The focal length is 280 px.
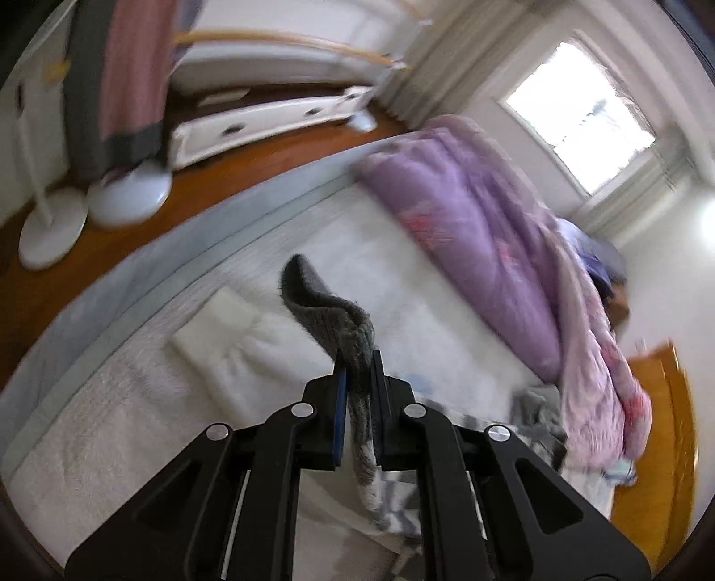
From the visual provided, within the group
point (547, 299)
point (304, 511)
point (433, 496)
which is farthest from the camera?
point (547, 299)

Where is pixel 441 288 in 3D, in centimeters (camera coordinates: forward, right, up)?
(52.5, 16.4, 0.3)

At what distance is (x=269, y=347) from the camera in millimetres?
295

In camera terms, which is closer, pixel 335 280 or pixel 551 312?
pixel 335 280

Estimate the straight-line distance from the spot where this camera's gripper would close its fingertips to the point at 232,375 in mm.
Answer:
193

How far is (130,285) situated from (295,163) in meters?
1.16

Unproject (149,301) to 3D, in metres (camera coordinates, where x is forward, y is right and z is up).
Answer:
(0.255, -0.244, -0.013)

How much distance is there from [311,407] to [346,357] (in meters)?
0.03

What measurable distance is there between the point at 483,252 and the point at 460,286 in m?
0.09

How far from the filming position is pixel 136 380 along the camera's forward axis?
209 mm

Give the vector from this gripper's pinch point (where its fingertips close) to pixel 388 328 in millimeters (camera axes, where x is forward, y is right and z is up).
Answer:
(279, 46, -24)

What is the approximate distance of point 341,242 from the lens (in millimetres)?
440

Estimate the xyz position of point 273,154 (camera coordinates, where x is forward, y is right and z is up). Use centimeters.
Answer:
(117.7, -40.8, 65.7)

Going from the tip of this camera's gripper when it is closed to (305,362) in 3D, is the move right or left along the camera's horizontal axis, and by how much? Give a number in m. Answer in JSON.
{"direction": "left", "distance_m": 0.060}

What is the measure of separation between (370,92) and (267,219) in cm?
165.0

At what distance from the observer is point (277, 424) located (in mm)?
70

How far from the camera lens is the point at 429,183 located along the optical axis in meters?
0.54

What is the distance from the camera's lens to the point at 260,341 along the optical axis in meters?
0.29

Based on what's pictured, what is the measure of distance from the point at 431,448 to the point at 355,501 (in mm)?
279

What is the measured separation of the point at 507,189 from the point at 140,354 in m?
0.98

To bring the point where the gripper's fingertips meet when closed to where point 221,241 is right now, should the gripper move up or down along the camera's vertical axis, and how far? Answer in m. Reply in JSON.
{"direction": "up", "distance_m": 0.101}

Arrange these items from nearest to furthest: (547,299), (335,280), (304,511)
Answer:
(304,511) → (335,280) → (547,299)

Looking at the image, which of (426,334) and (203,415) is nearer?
(203,415)

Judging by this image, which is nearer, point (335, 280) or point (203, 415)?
point (203, 415)

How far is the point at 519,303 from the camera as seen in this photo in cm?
54.6

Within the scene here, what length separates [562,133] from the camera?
5.922 feet

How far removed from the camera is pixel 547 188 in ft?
7.12
